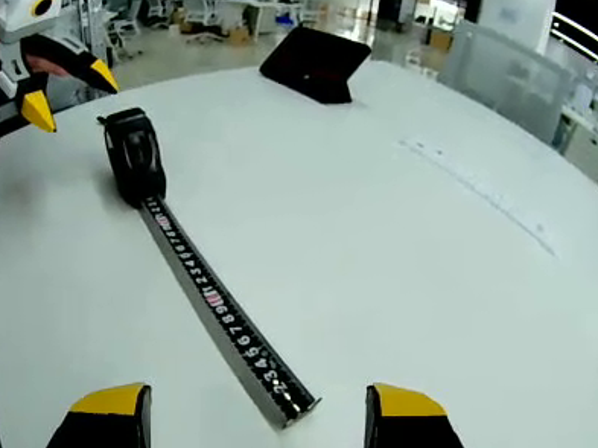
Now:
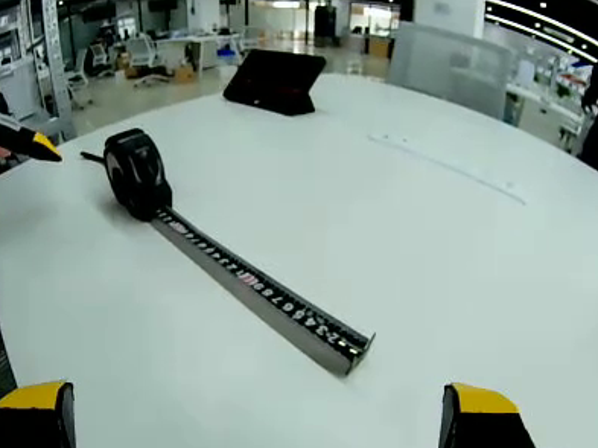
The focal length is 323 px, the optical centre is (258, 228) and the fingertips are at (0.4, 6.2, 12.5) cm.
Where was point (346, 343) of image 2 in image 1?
[291, 397]
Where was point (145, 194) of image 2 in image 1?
[136, 181]
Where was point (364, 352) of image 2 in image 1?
[307, 411]
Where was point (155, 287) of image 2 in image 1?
[125, 286]
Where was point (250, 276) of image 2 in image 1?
[216, 295]
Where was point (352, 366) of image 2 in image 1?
[291, 422]
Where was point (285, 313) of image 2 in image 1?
[238, 347]
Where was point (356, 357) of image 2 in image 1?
[298, 414]
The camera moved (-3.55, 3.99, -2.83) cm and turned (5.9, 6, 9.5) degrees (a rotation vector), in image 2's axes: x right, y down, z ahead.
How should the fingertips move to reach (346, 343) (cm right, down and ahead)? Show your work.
In image 1: (291, 397)
Lens distortion: too large to triangulate
Depth ≈ 18.7 cm
Right of the camera ≈ 5.5 cm
Down from the camera ≈ 7.2 cm
Offset = (right, down, depth) − fingertips = (5.5, 7.2, 18.7) − (0.4, 6.2, 12.5) = (5.1, 1.0, 6.2) cm
Between the fingers? no
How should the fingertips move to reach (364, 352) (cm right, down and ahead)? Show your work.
In image 1: (307, 411)
Lens distortion: too large to triangulate
Depth ≈ 18.4 cm
Right of the camera ≈ 6.6 cm
Down from the camera ≈ 7.8 cm
Offset = (right, down, depth) − fingertips = (6.6, 7.8, 18.4) − (0.4, 6.2, 12.5) = (6.2, 1.6, 5.9) cm
Between the fingers? no
